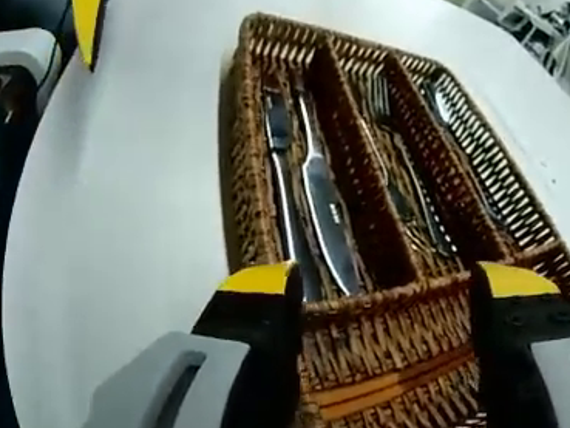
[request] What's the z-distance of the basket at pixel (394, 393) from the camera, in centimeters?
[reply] 16.6
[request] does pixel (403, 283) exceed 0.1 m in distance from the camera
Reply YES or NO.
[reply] YES
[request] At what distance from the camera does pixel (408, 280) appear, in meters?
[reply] 0.173
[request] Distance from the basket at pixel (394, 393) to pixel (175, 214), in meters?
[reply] 0.167
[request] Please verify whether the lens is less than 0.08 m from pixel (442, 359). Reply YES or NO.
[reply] NO
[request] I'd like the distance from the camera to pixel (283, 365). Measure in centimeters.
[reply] 8.5
